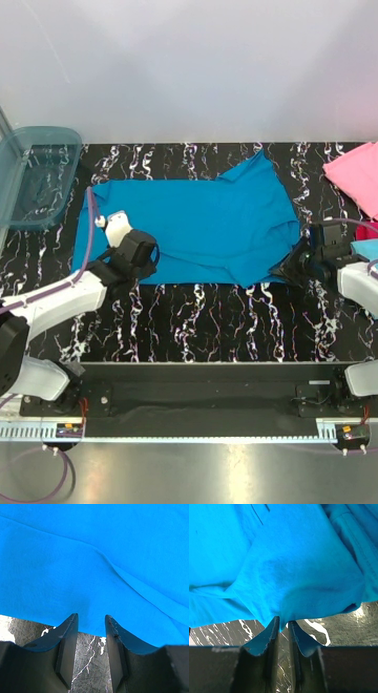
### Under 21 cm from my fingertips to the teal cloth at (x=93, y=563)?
Yes

